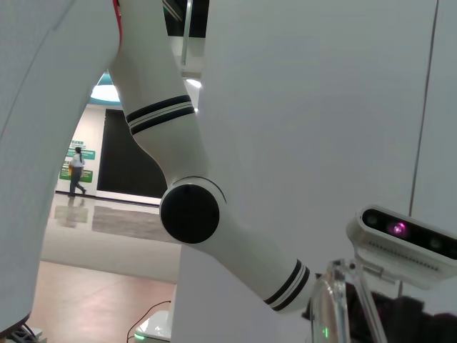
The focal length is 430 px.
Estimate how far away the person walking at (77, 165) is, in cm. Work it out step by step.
Physical size ~ 45.0 cm
Edges: (77, 187), (78, 147)
Size in the image = sqrt((78 - 77)**2 + (187 - 147)**2) = 40 px
Depth = focal length * physical size / size in the image = 430 * 45.0 / 40 = 483.8 cm
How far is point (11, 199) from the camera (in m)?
0.26
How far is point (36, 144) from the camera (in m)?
0.27
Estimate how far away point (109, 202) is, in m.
4.85
